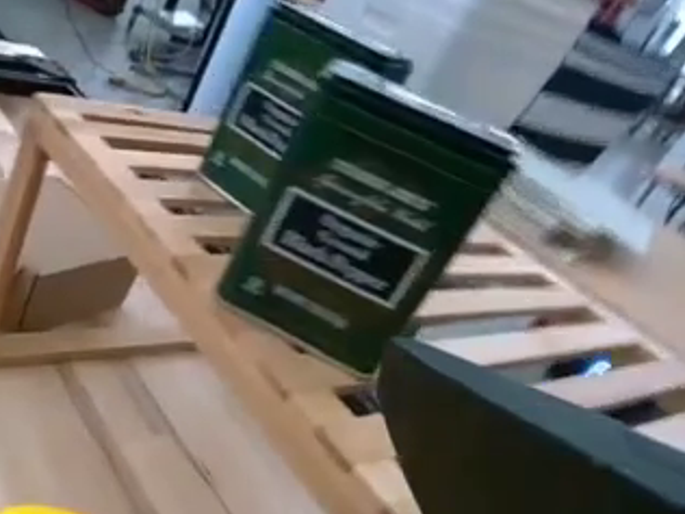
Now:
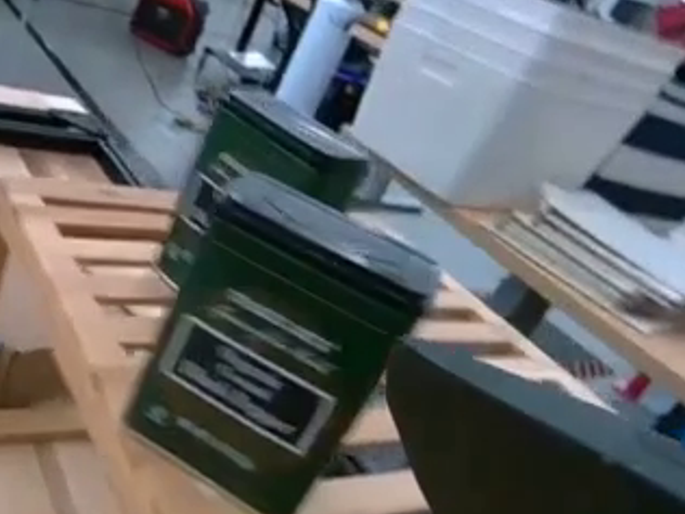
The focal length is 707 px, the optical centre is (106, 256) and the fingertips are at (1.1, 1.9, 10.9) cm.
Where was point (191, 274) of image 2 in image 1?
[293, 151]
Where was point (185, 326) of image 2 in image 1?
[288, 198]
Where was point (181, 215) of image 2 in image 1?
[227, 126]
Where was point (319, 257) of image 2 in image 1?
[422, 123]
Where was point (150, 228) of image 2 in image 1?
[188, 143]
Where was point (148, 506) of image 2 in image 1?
[254, 366]
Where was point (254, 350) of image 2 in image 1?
[355, 214]
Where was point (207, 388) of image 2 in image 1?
[307, 255]
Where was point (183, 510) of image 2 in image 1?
[285, 367]
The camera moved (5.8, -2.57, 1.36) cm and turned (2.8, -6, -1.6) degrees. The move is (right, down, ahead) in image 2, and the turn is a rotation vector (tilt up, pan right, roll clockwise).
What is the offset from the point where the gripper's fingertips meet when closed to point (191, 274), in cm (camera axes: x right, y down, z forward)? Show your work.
Match in image 1: (293, 151)
Lens distortion: small
With the camera's turn undone = (293, 151) rotated by (-2.8, 6, 1.6) degrees = (376, 190)
Parallax in x = 376 - 191 = 185 px
Pixels from centre = 376 - 106 = 270 px
Depth = (focal length · move right - pixels from centre · move ahead) / parallax = (707 · 5.8 - 270 · 1.36) / 185 = (4100.6 - 367.2) / 185 = 3733.4 / 185 = 20.2 cm
Right of the camera = (x - centre x) · depth / focal length = (191 - 106) · 20.2 / 707 = 2.4 cm
Down from the camera = (y - centre y) · depth / focal length = (274 - 256) · 20.2 / 707 = 0.5 cm
From the fingertips = (right, down, depth) - fingertips = (2.4, 0.5, 20.2) - (1.1, 1.9, 10.9) = (1.3, -1.4, 9.3) cm
Between the fingers? no
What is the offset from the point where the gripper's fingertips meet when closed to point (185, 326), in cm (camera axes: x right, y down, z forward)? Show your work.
Match in image 1: (288, 198)
Lens distortion: small
With the camera's turn undone = (288, 198) rotated by (-2.8, 6, 1.6) degrees = (370, 238)
Parallax in x = 370 - 185 = 185 px
Pixels from centre = 370 - 106 = 264 px
Depth = (focal length · move right - pixels from centre · move ahead) / parallax = (707 · 5.8 - 264 · 1.36) / 185 = (4100.6 - 359.04) / 185 = 3741.56 / 185 = 20.2 cm
Right of the camera = (x - centre x) · depth / focal length = (185 - 106) · 20.2 / 707 = 2.3 cm
Down from the camera = (y - centre y) · depth / focal length = (326 - 256) · 20.2 / 707 = 2.0 cm
From the fingertips = (right, down, depth) - fingertips = (2.3, 2.0, 20.2) - (1.1, 1.9, 10.9) = (1.2, 0.1, 9.3) cm
Between the fingers? no
